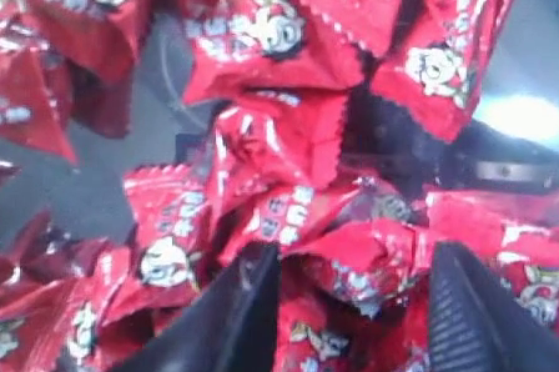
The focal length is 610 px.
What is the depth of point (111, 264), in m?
0.137
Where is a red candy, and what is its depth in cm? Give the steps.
Position in the image: (362, 272)
Edge pixels: (326, 290), (415, 226)
Size in pixels = sqrt((415 - 326)**2 + (290 - 226)**2) = 110 px
Physical size ~ 2.4 cm
Distance from the camera = focal length * physical size / size in pixels = 610 * 2.4 / 110 = 13.3 cm
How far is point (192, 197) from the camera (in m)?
0.137
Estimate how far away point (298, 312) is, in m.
0.143
